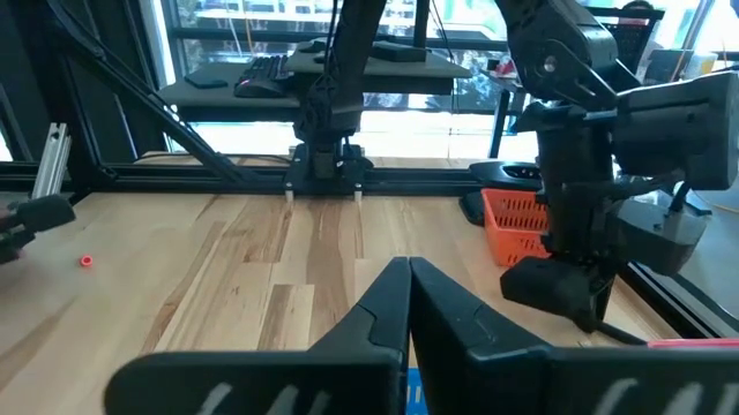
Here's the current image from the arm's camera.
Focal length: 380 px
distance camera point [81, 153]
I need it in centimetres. It's roughly 53.9 centimetres from the lens.
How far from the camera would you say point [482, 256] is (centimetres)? Estimated at 47.0 centimetres.
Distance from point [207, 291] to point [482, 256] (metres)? That's roughly 0.321 metres.
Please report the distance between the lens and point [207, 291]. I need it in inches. About 15.3 inches from the camera.
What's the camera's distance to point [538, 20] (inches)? Somewhere near 12.6 inches.
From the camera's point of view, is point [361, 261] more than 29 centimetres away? yes
